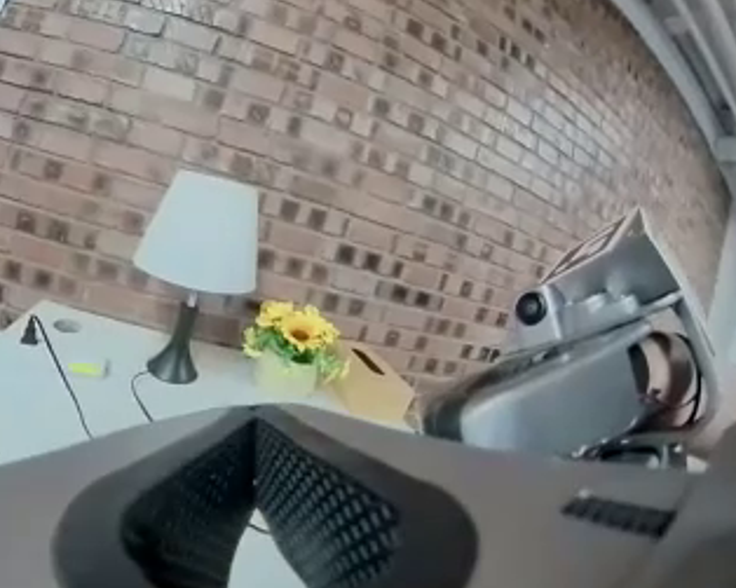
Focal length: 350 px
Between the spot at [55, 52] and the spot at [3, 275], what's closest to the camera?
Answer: Between the spot at [3, 275] and the spot at [55, 52], the nearer to the camera turns out to be the spot at [55, 52].
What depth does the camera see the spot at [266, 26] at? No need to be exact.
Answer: The spot at [266, 26] has a depth from the camera of 24 inches.
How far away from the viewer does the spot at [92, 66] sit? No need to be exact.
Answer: The spot at [92, 66] is at a depth of 18 inches.
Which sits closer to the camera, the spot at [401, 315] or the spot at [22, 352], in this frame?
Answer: Between the spot at [401, 315] and the spot at [22, 352], the one more in the foreground is the spot at [22, 352].
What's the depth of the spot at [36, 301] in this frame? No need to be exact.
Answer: From the lens, the spot at [36, 301] is about 21 inches away.
